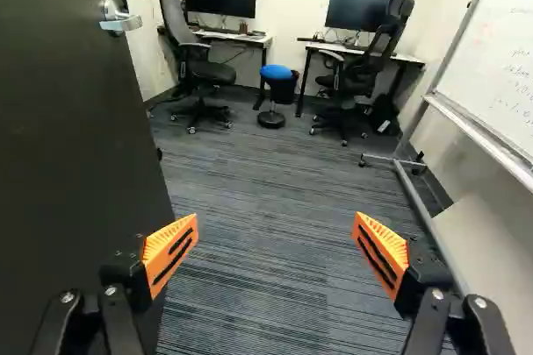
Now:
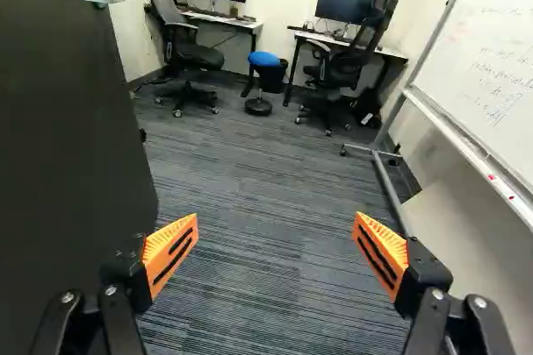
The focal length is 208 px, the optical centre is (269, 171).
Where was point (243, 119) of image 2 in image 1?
[257, 133]
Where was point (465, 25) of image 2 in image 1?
[492, 27]
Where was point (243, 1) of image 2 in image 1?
[253, 16]
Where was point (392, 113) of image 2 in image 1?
[414, 120]
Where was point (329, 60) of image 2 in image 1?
[343, 69]
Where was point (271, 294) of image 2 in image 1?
[297, 324]
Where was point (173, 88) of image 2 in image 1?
[187, 106]
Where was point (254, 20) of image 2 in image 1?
[264, 34]
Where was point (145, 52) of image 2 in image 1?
[159, 71]
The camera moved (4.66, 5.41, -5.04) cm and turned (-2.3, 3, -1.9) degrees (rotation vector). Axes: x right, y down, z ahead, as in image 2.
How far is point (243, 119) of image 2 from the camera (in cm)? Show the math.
Same point in image 1: (257, 133)
Lens distortion: small
With the camera's turn undone = (257, 133) rotated by (2.3, -3, 1.9) degrees = (247, 124)
Disparity in y = 124 - 119 = 5 px, too small to triangulate
Depth by eye ≈ 220.7 cm
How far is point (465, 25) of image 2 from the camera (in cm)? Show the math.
Same point in image 1: (492, 27)
Lens distortion: too large to triangulate
Depth by eye ≈ 110.1 cm
